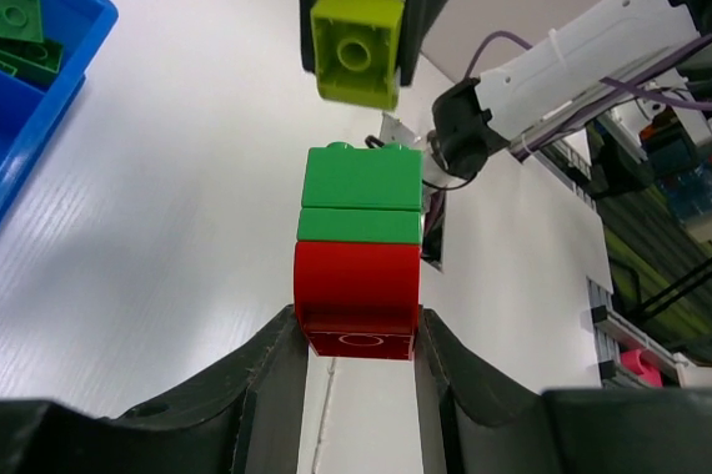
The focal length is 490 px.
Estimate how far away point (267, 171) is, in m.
0.509
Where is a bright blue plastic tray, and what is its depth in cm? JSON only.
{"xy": [38, 114], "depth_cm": 29.4}
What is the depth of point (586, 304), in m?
0.874
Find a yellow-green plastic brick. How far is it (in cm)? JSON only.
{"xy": [355, 25], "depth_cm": 17.9}
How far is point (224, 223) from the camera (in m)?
0.450
